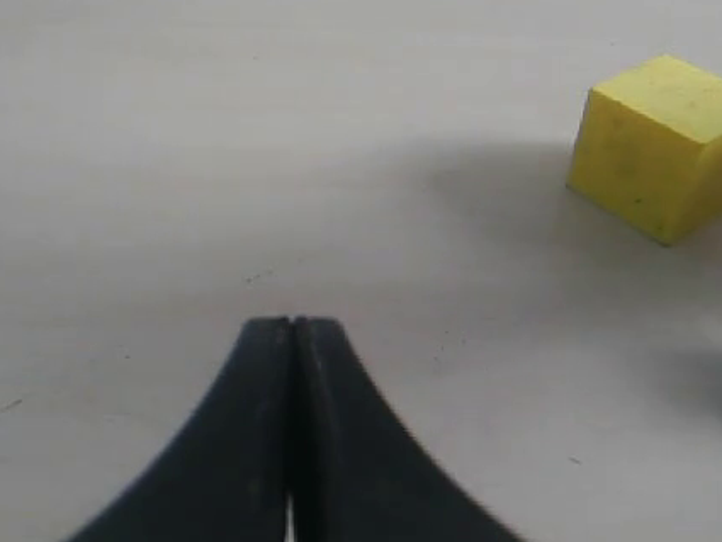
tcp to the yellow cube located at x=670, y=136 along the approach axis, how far 0.253 meters
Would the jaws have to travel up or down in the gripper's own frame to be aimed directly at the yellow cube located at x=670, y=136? down
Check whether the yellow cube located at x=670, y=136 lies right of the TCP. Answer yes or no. yes
